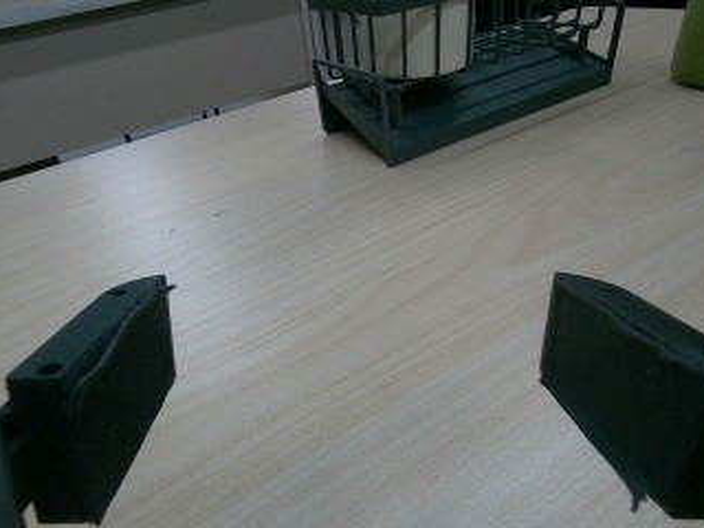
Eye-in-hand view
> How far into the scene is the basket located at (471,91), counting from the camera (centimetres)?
37.8 cm
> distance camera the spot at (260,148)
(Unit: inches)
15.7 in
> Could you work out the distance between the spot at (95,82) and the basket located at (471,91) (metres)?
1.373 m
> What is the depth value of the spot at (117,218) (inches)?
12.7 in
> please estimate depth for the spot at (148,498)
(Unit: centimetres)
15.5 cm
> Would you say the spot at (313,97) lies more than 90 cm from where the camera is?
no
